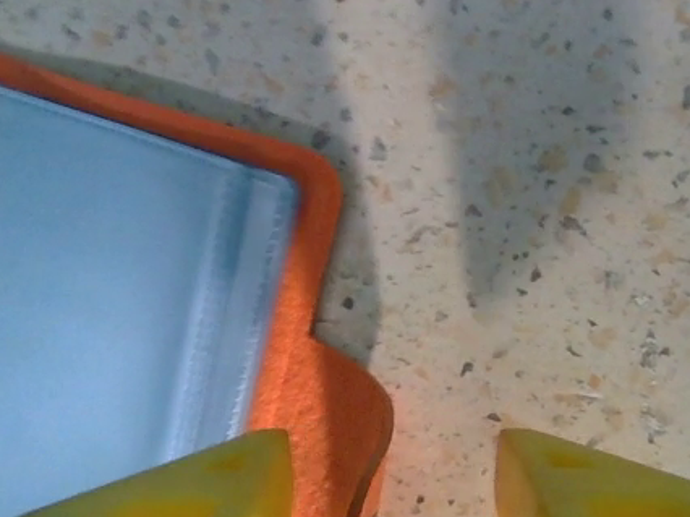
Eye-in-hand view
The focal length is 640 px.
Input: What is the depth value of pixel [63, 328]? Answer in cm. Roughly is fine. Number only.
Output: 12
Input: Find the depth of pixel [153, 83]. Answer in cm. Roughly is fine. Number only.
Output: 11
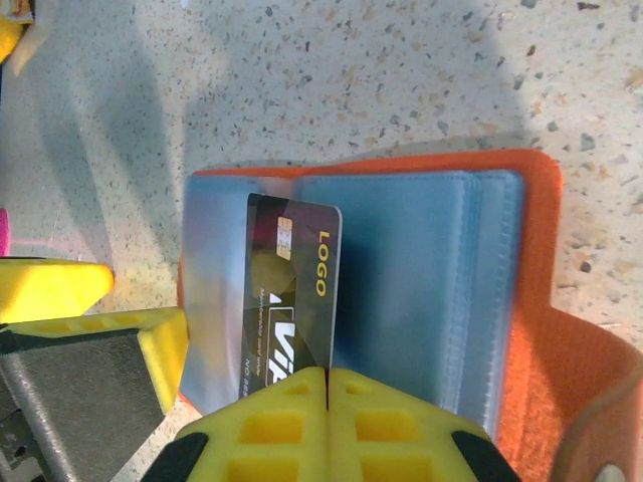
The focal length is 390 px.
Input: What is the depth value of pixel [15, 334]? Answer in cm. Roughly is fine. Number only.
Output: 11
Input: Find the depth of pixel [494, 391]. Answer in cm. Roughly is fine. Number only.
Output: 9
